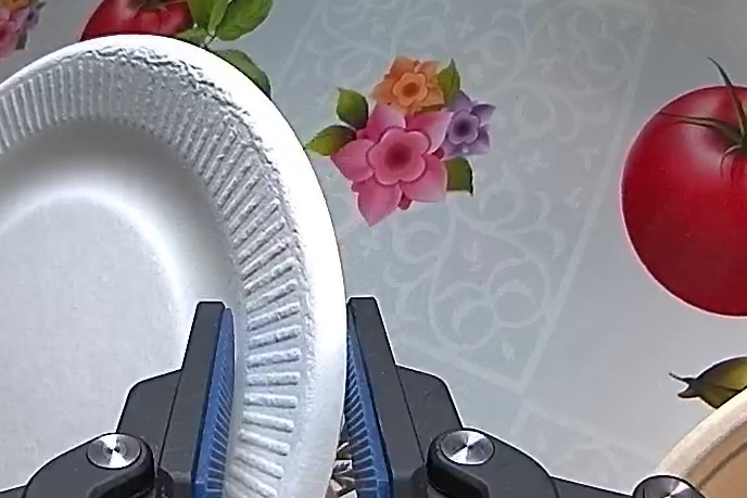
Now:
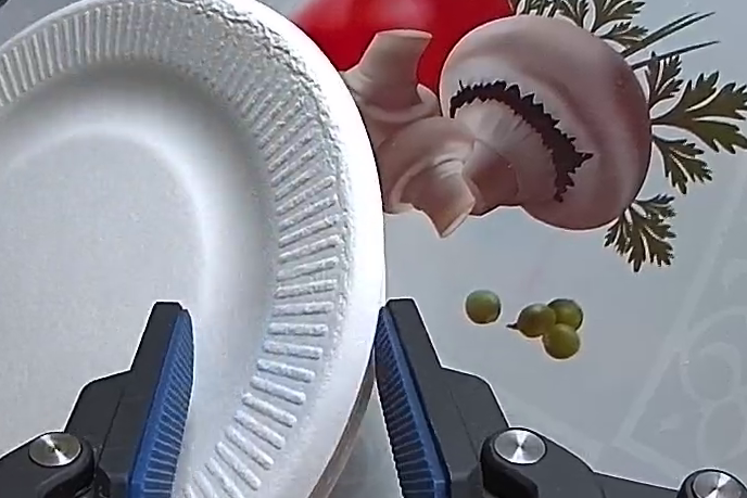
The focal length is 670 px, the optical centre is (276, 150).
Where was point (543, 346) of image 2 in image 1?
out of view
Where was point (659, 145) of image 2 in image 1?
out of view
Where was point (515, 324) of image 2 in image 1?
out of view
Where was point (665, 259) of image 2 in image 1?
out of view
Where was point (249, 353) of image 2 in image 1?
out of view
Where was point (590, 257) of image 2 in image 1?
out of view
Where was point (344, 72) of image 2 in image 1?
hidden
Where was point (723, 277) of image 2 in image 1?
out of view
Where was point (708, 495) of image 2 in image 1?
on the gripper
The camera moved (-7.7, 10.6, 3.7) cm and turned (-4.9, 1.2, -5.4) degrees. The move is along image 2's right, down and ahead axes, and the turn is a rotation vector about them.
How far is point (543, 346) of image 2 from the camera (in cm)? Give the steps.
In image 1: out of view, so can't triangulate
Depth by eye ≈ 12.7 cm
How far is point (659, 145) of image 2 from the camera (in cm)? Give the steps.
In image 1: out of view, so can't triangulate
Depth by eye ≈ 13.2 cm
